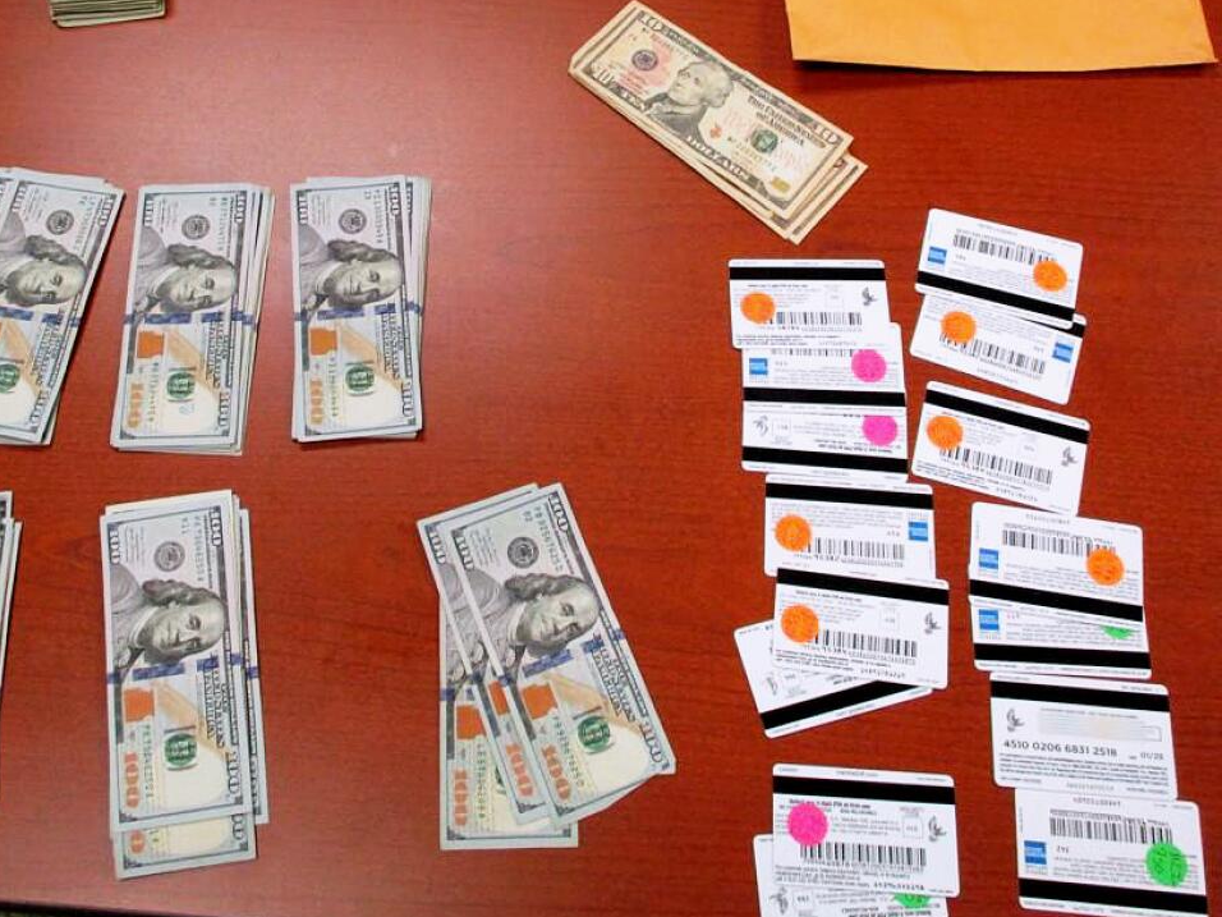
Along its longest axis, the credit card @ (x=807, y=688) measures 8.9 cm.
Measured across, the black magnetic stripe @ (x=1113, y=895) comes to 0.9 cm.
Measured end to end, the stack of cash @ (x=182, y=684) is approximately 18.3 cm.
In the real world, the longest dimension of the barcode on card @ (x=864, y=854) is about 5.9 cm.
